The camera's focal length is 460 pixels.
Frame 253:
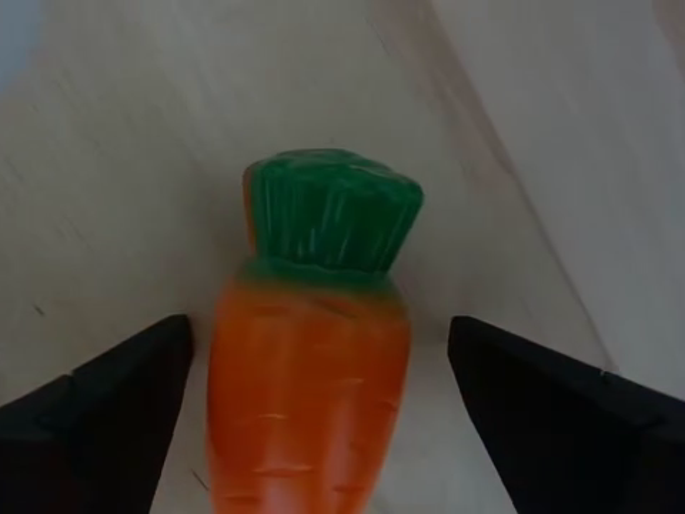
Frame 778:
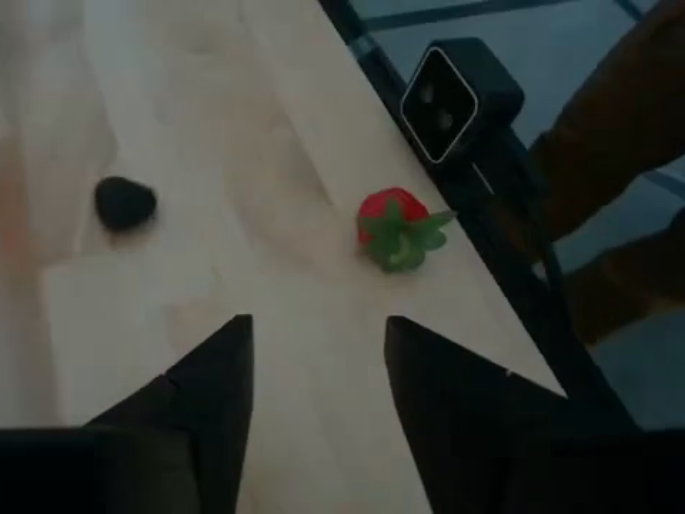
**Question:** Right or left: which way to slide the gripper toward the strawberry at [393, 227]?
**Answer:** right

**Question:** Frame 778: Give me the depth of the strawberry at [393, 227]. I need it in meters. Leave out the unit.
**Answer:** 0.196

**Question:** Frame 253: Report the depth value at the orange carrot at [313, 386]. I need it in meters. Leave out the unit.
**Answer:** 0.077

